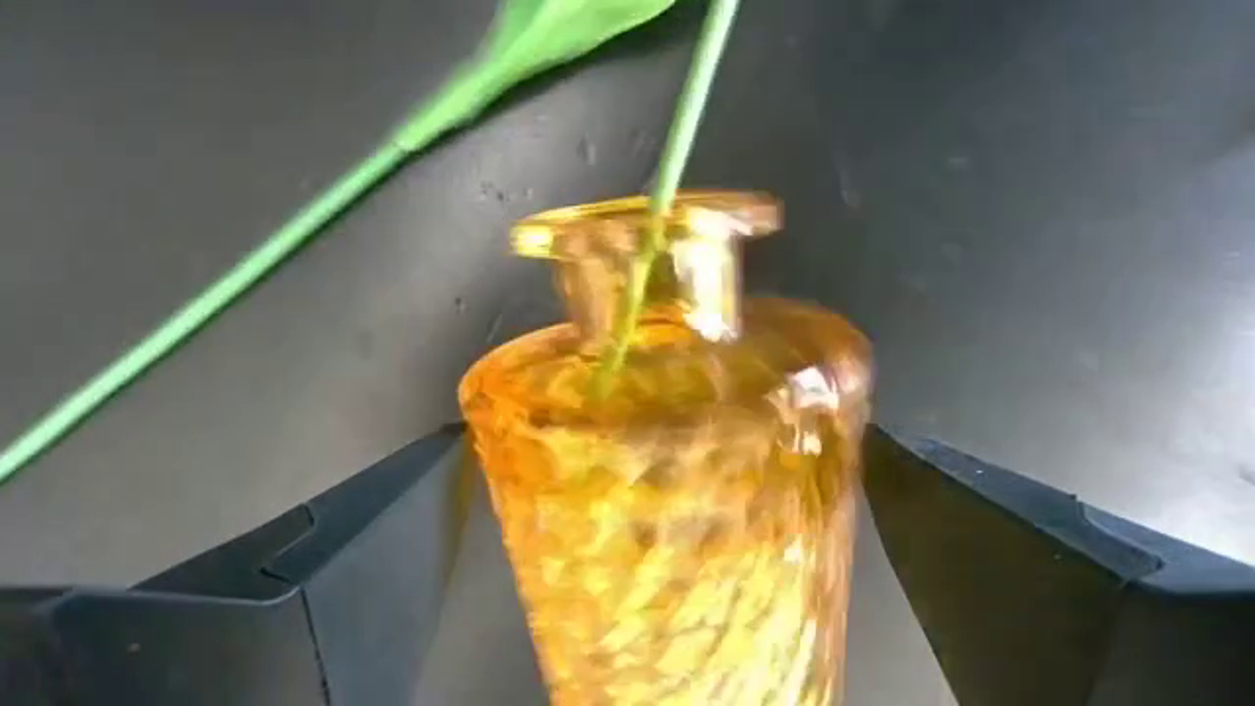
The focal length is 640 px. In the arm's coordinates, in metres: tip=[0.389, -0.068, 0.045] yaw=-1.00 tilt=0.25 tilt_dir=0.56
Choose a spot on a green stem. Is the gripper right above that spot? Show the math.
Green stem: at (716, 28)
Spot straight below the gripper: (685, 456)
Error right in the image ≈ 0.011 m
Error up in the image ≈ 0.087 m
Image right, in the arm's axes = (cos(yaw), sin(yaw)) = (cos(-1.00), sin(-1.00)) = (0.540, -0.841)
Image up, in the arm's axes = (-sin(yaw), cos(yaw)) = (0.841, 0.540)
Move = error right * image right + error up * image up = 0.011 * (0.540, -0.841) + 0.087 * (0.841, 0.540) = (0.079, 0.038) m
Goal = tip + move = (0.389, -0.068) + (0.079, 0.038) = (0.468, -0.030) m
Length of the move = sqrt(0.079^2 + 0.038^2) = 0.088 m
Lined up (within 0.02 m)? 0.088 >= 0.02, so no
